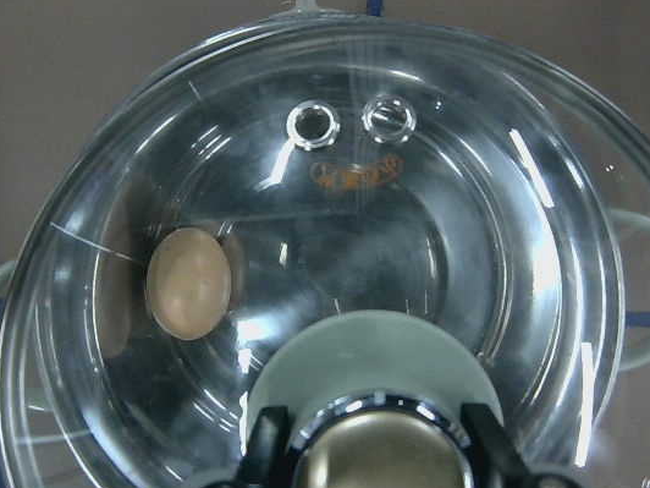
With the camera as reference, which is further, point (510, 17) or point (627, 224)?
point (510, 17)

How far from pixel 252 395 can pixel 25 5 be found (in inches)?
12.13

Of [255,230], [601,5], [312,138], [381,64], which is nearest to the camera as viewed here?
[381,64]

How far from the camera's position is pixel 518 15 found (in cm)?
34.1

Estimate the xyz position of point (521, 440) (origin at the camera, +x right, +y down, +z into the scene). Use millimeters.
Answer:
(85, 85, 247)

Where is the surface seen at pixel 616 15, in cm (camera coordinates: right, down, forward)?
(17.7, -13.9, 34.0)

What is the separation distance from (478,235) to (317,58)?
12.1cm

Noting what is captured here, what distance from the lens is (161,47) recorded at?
0.347 meters

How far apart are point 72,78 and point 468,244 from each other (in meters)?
0.259

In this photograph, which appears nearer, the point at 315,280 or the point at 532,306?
the point at 532,306

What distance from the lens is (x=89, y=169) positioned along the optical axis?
20.0 cm

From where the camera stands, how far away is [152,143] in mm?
210

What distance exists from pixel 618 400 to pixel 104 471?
314 mm

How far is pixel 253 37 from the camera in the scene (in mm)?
198

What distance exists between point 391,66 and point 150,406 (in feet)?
0.570

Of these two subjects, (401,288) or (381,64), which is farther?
(401,288)

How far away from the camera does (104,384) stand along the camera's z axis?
0.230 m

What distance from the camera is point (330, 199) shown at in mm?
281

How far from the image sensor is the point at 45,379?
8.52 inches

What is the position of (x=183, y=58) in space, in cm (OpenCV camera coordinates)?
(-5.0, -6.6, 20.1)

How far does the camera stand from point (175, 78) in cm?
19.9

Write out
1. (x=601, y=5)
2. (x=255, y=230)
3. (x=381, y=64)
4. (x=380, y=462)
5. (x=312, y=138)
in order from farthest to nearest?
(x=601, y=5)
(x=255, y=230)
(x=312, y=138)
(x=381, y=64)
(x=380, y=462)

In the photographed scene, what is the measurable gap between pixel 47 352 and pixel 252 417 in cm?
10.2
